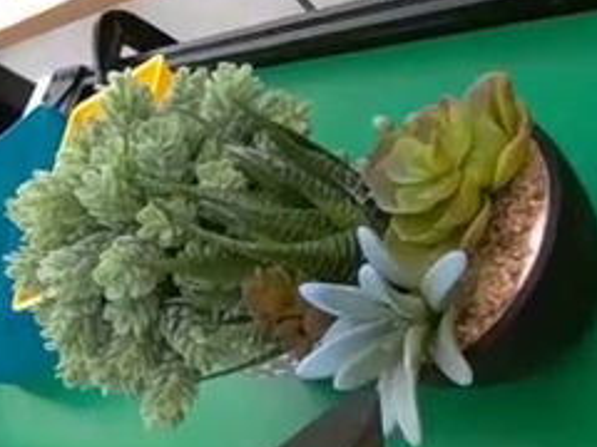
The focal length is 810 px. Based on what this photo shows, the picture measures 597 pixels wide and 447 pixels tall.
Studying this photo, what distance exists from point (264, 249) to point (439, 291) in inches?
2.61

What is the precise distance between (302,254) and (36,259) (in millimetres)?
123

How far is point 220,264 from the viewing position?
0.960 feet

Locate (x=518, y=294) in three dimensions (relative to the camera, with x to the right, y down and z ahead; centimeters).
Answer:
(6.6, 2.1, 23.7)

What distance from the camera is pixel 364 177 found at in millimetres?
283

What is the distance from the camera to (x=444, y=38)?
1.381 feet

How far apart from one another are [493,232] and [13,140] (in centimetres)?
51.6

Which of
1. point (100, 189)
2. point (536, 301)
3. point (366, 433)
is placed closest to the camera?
point (366, 433)

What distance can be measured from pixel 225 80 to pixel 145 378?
0.119 meters

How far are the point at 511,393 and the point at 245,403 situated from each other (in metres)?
0.164

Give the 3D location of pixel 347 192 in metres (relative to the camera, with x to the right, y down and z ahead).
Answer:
(0.017, -0.010, 0.276)

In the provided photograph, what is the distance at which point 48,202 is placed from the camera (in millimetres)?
317

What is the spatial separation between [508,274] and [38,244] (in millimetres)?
184

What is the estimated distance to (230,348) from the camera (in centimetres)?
29.4

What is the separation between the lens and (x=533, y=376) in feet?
0.947

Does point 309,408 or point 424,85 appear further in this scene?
point 424,85

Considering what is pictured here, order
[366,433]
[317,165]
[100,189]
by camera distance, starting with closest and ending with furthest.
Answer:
[366,433] → [317,165] → [100,189]

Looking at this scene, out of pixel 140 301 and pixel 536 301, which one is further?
pixel 140 301

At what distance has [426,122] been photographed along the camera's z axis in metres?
0.273

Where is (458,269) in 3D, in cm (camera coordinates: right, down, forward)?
(4.3, 1.2, 21.3)

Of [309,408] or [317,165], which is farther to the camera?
[309,408]

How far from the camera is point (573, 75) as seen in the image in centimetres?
34.1

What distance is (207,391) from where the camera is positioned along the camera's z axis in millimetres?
445
